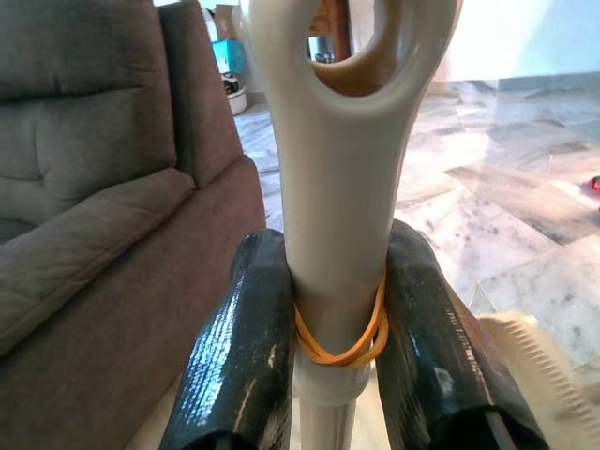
### Looking at this photo, would you say point 286,34 is nearer to the camera than point 517,228? Write 1 for yes and 0 for no.
1

### Looking at this photo, would you say point 445,237 is nearer to the camera than point 180,15? Write 1 for yes and 0 for no.
0

### Looking at this photo, would you say point 281,267 is nearer to the camera than point 331,427? Write 1 for yes and 0 for no.
1

### What's the camera depth reading for point 327,381?
Point 327,381 appears at a camera distance of 90mm.

### How far is point 327,381 located from point 331,427?
The estimated distance from point 331,427 to point 327,381 is 33mm.

